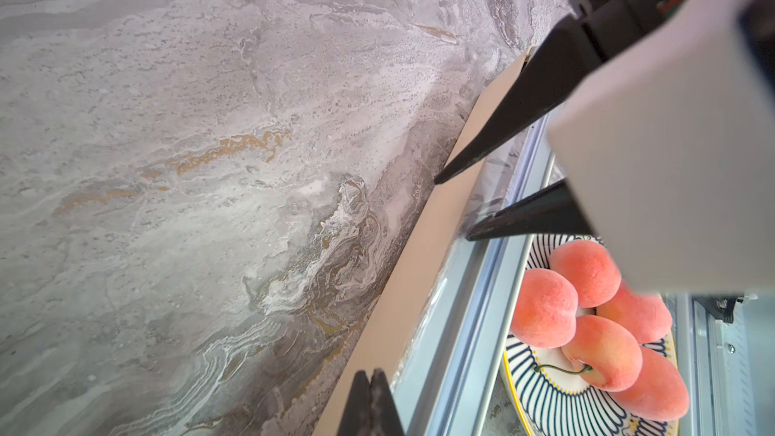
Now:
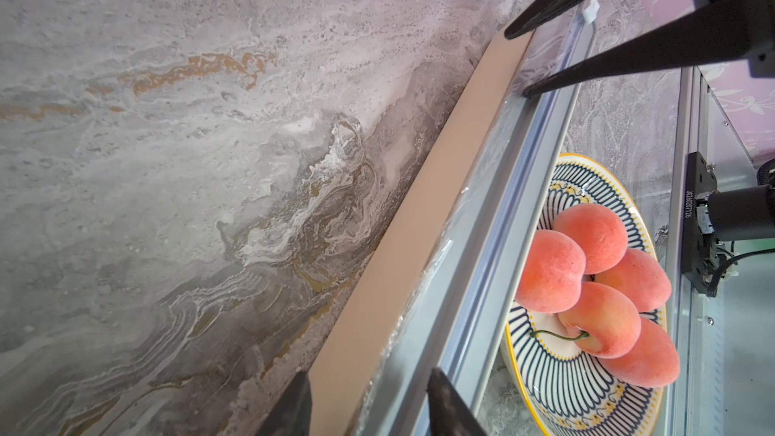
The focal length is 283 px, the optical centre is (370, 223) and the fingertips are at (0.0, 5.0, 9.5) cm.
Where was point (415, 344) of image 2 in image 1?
[415, 385]
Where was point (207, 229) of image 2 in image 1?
[234, 284]
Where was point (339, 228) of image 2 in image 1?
[347, 276]
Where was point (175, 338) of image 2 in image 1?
[208, 383]
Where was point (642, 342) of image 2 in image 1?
[647, 374]
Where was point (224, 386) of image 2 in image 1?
[249, 426]
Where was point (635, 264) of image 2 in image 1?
[633, 296]
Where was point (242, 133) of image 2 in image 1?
[264, 199]
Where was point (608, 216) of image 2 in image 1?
[598, 252]
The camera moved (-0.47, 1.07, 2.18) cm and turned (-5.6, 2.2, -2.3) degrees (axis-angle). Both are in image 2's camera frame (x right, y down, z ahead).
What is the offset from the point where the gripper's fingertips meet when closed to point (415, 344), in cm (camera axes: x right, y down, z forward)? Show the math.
Same point in image 1: (415, 385)
Lens distortion: small
With the camera's turn undone = (415, 385) rotated by (5.6, -2.2, 2.3) degrees = (396, 351)
Disparity in x = 396 - 415 = -19 px
Pixels from centre = 396 - 370 = 26 px
Depth = (focal length * move right - pixels from centre * move ahead) / disparity = (283 * (-0.47) - 26 * 2.18) / (-19) = (-133.01 - 56.68) / (-19) = -189.69 / (-19) = 10.0 cm
Right of the camera ≈ 1.6 cm
Down from the camera ≈ 4.0 cm
Offset = (right, down, depth) - fingertips = (1.6, 4.0, 10.0) - (0.0, 5.0, 9.5) = (1.6, -1.0, 0.5) cm
Would the fingertips close on that exact spot? maybe
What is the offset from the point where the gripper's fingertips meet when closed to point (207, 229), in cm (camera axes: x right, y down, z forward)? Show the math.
Same point in image 1: (234, 284)
Lens distortion: small, but non-square pixels can throw off triangulation
Estimated depth ≈ 13.4 cm
Right of the camera = (x - centre x) * depth / focal length = (207 - 370) * 13.4 / 283 = -7.7 cm
Down from the camera = (y - centre y) * depth / focal length = (229 - 223) * 13.4 / 283 = 0.3 cm
Offset = (right, down, depth) - fingertips = (-7.7, 0.3, 13.4) - (0.0, 5.0, 9.5) = (-7.7, -4.7, 3.9) cm
Would the fingertips close on that exact spot? no
